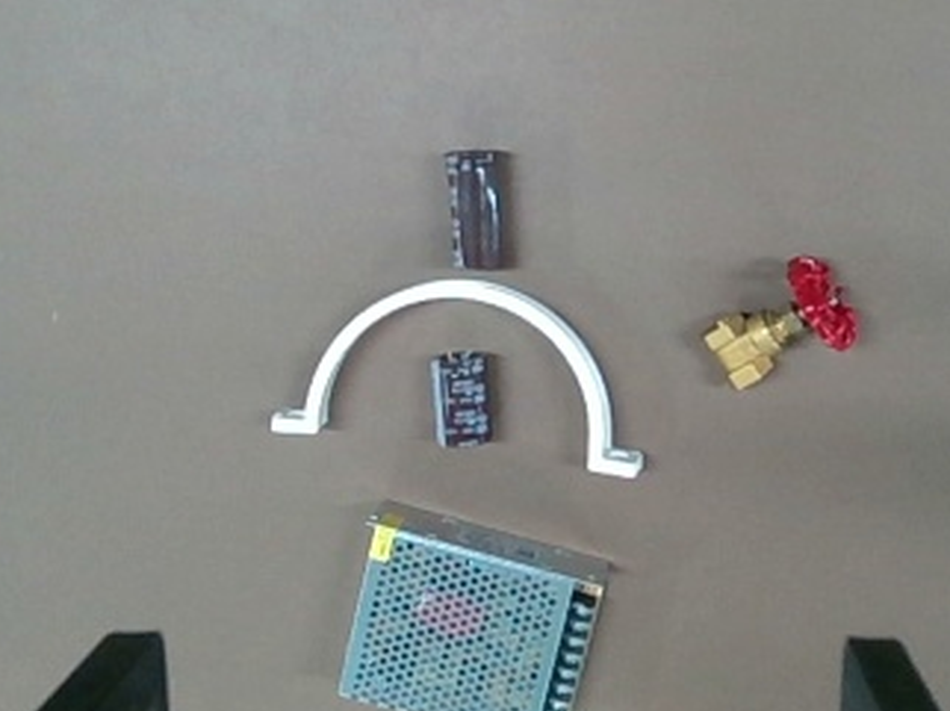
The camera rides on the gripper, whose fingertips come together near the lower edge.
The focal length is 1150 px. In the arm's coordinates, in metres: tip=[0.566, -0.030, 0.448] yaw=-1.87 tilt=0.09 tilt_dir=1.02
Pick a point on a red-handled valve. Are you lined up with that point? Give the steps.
Red-handled valve: pixel (795, 323)
Spot straight below the gripper: (628, 327)
Error right in the picture ≈ 0.086 m
Error up in the picture ≈ 0.004 m
Picture right, in the arm's axes = (cos(yaw), sin(yaw)) = (cos(-1.87), sin(-1.87)) = (-0.295, -0.956)
Picture up, in the arm's axes = (-sin(yaw), cos(yaw)) = (0.956, -0.295)
Move = error right × picture right + error up × picture up = 0.086 × (-0.295, -0.956) + 0.004 × (0.956, -0.295) = (-0.022, -0.083) m
Goal = tip + move = (0.566, -0.030) + (-0.022, -0.083) = (0.544, -0.113) m
Distance to move = √((-0.022)² + (-0.083)²) = 0.086 m
Lined up (within 0.02 m)? 0.086 ≥ 0.02, so no
